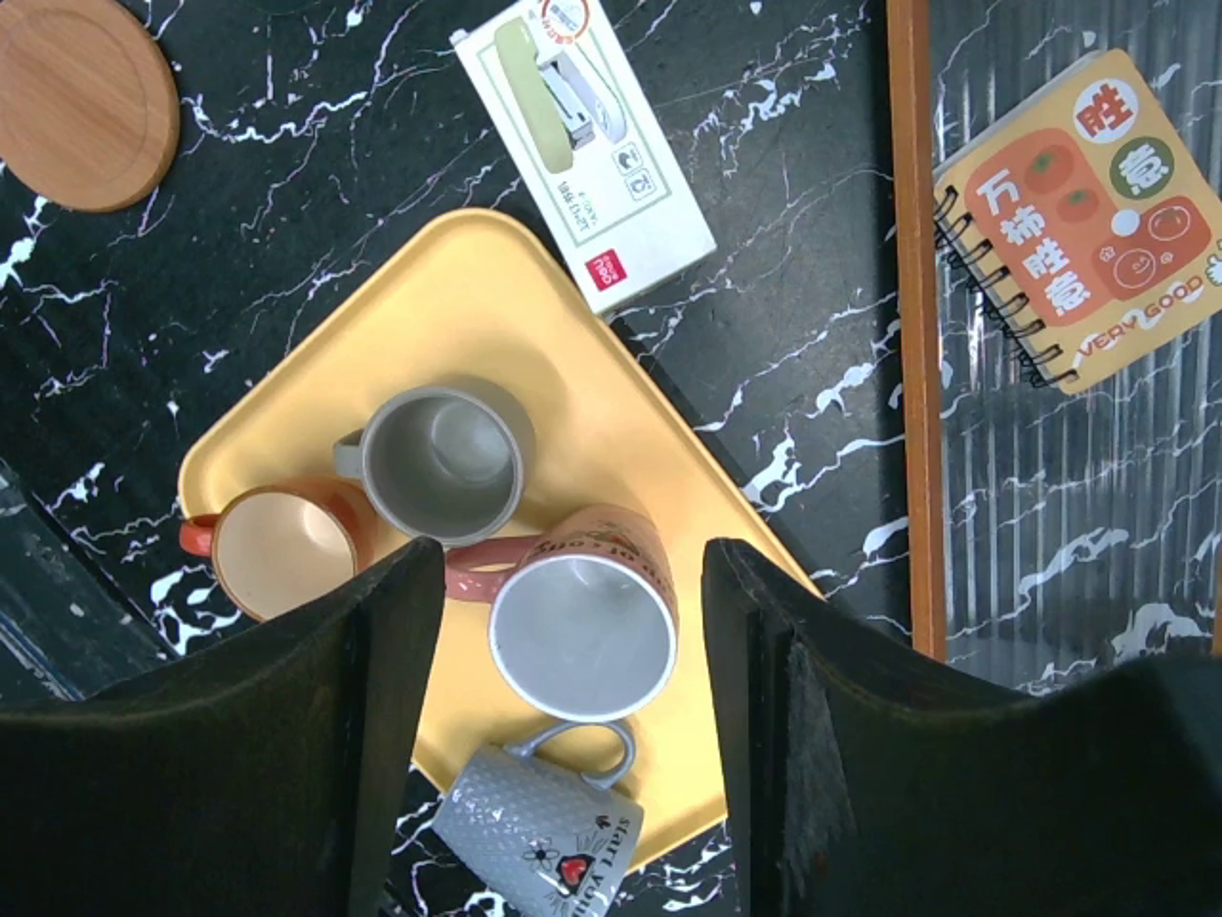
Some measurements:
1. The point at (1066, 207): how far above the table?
1.7 cm.
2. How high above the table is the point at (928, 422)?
2.6 cm.
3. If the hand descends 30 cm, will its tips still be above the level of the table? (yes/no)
No.
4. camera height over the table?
33.0 cm.
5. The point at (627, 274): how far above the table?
3.4 cm.
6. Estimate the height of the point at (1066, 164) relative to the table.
1.6 cm.
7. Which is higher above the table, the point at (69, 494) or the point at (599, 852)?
The point at (599, 852).
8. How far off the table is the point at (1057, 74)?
0.0 cm.
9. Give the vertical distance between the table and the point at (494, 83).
3.5 cm.
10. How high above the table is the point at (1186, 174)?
1.8 cm.
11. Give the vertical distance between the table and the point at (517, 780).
3.9 cm.
